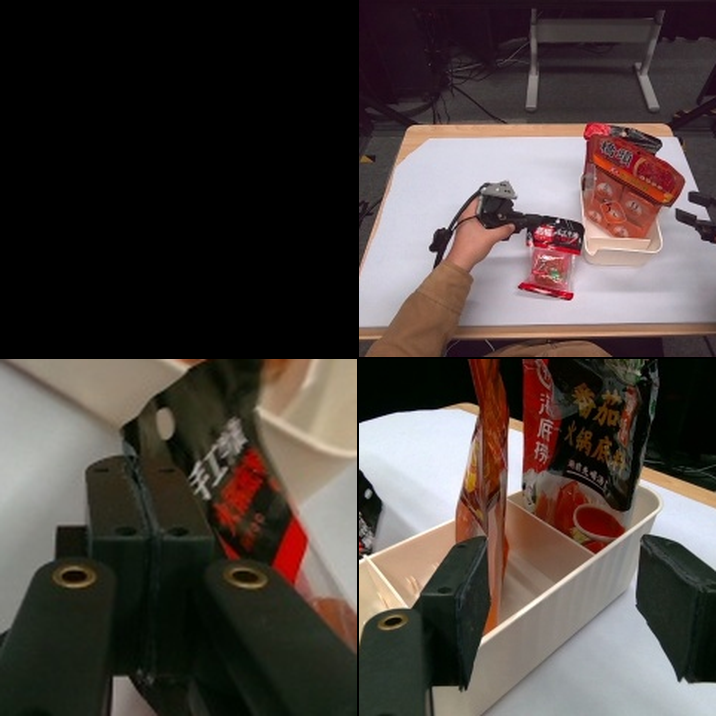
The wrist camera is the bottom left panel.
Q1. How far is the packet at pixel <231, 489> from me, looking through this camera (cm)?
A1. roughly 13.4 centimeters

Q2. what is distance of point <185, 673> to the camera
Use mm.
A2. roughly 93 millimeters

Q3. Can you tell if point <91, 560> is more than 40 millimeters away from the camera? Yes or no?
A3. yes

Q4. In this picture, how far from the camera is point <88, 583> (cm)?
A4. roughly 7.6 centimeters

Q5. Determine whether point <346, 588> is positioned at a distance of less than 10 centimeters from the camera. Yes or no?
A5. no

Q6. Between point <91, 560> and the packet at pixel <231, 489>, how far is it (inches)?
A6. roughly 2.4 inches

